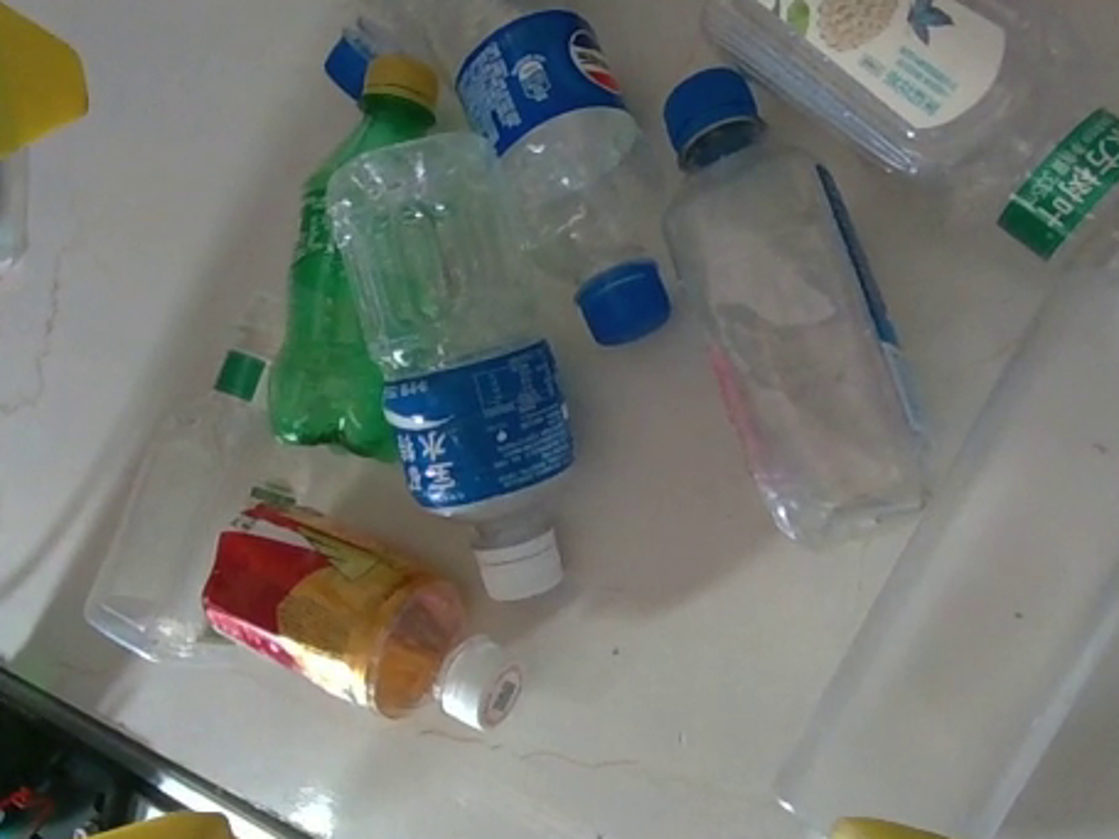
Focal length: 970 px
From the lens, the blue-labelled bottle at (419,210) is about 317 mm away.
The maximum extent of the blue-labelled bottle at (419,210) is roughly 162 mm.
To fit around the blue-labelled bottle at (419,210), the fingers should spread 59 mm.
